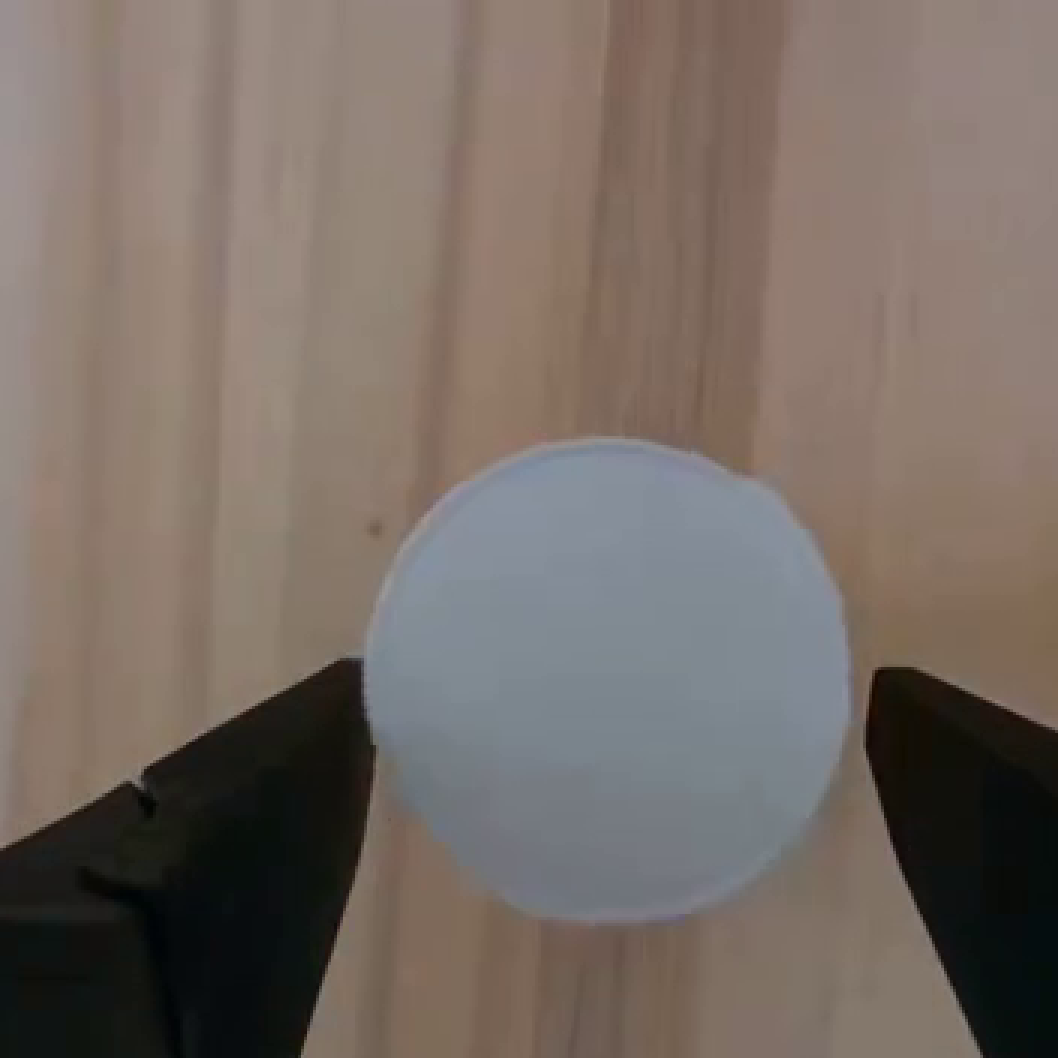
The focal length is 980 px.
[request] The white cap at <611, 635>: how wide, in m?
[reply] Approximately 0.042 m.
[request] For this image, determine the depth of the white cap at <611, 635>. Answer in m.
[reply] Depth: 0.084 m.
